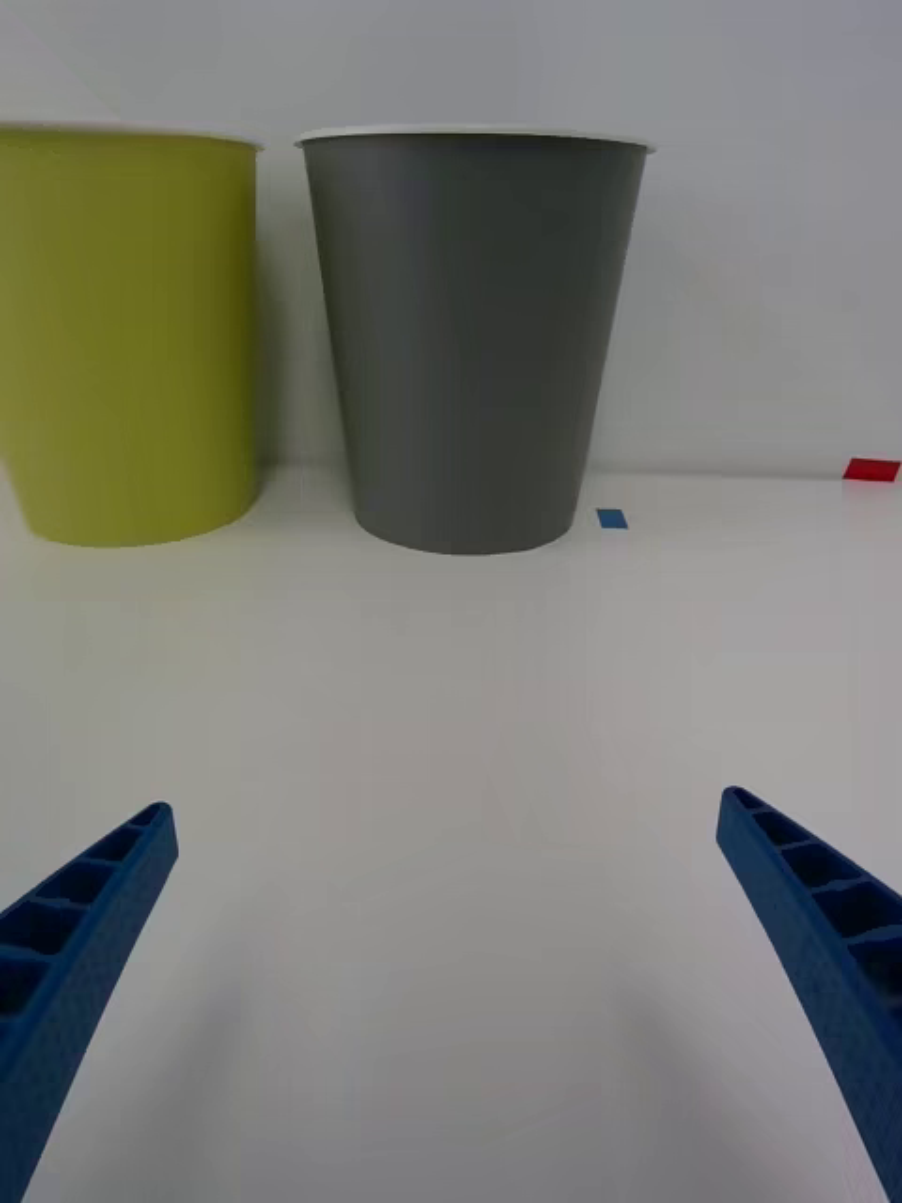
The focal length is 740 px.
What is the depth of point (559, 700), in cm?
33.0
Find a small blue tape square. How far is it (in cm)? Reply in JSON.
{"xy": [611, 519], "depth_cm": 52.8}
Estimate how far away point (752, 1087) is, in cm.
18.3
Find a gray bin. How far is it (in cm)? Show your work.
Pixel: (470, 320)
Endpoints: (474, 132), (474, 551)
Apparent size = 551 - 132 = 419 px
True size: about 22.4 cm
Depth = focal length * true size / apparent size = 740 * 22.4 / 419 = 39.6 cm
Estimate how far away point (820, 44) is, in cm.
48.0
